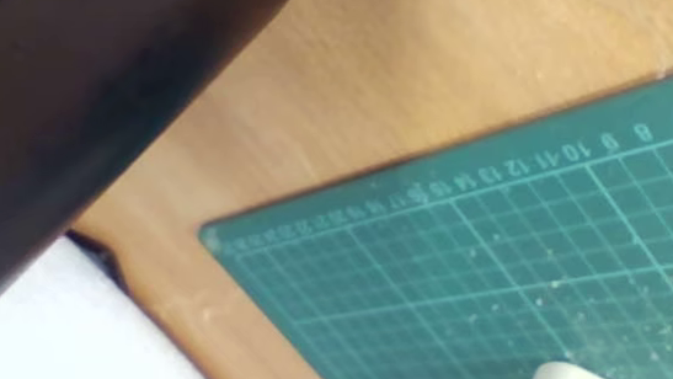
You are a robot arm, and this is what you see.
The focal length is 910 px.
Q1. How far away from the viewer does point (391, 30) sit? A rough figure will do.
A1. 15 in from the camera.

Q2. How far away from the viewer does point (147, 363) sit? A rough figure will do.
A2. 26 in from the camera.

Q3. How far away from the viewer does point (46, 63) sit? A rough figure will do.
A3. 9 in from the camera.

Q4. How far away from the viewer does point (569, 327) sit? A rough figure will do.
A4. 17 in from the camera.

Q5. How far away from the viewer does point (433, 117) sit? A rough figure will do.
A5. 16 in from the camera.

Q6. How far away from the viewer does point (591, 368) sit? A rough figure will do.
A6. 18 in from the camera.

